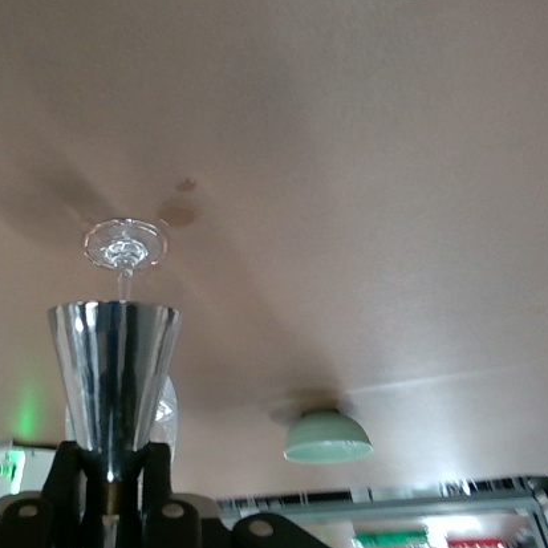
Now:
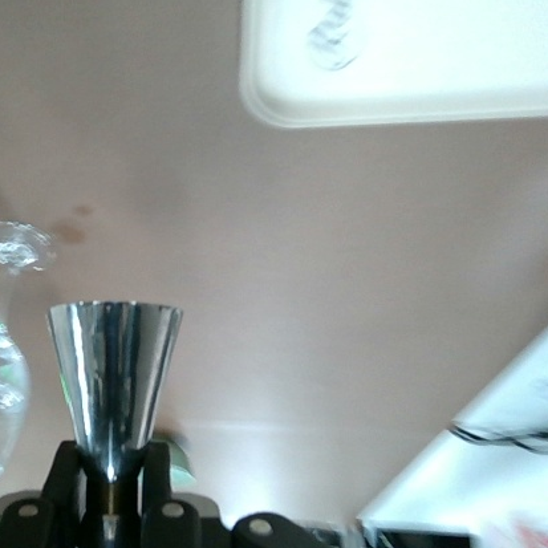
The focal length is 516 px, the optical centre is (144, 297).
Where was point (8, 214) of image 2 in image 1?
[108, 212]
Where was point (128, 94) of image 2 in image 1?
[207, 30]
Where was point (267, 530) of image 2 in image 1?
on the gripper
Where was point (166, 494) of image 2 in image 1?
on the gripper
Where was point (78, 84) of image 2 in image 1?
[148, 37]
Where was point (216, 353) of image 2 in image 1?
[372, 306]
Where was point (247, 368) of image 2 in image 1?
[413, 315]
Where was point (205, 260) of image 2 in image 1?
[339, 203]
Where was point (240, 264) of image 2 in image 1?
[384, 196]
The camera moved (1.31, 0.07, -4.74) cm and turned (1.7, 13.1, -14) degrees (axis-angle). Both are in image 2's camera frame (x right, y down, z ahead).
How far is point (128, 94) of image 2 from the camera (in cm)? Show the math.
Same point in image 1: (207, 30)
Lens distortion: small
Corrected for the turn = (207, 30) rotated by (-1.7, -13.1, 14) degrees = (149, 61)
Shift in y = 61 − 94 = -33 px
Pixels from centre = 61 − 297 = -236 px
Depth = (focal length × move down − pixels from centre × move ahead) / shift = (516 × 0.07 − (-236) × (-4.74)) / (-33) = (36.12 − 1118.64) / (-33) = -1082.52 / (-33) = 32.8 cm
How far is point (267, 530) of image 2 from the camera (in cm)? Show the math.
Same point in image 1: it moves with the camera, so can't triangulate
Depth ≈ 10.8 cm
